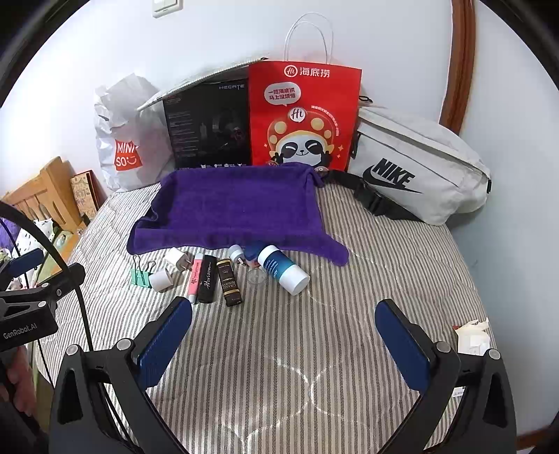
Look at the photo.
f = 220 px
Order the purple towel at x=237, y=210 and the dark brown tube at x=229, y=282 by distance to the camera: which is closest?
The dark brown tube
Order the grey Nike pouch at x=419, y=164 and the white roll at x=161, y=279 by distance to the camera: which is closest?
The white roll
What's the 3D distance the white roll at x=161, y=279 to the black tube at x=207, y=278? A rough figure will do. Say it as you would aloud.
Seven centimetres
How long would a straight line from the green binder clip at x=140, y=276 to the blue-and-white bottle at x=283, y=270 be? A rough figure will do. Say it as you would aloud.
Twenty-four centimetres
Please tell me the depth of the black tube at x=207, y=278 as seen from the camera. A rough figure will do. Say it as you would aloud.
Thirty centimetres
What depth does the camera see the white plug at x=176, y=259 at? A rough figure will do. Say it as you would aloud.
Thirty-one centimetres
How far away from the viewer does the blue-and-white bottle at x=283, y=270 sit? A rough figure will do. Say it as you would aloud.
Twenty-nine centimetres
